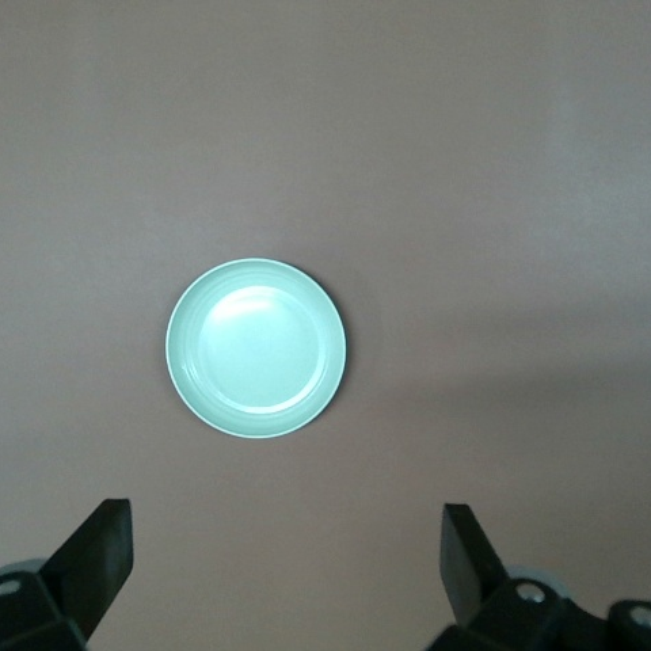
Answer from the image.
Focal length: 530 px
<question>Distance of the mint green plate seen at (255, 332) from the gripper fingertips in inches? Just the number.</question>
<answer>17.4</answer>
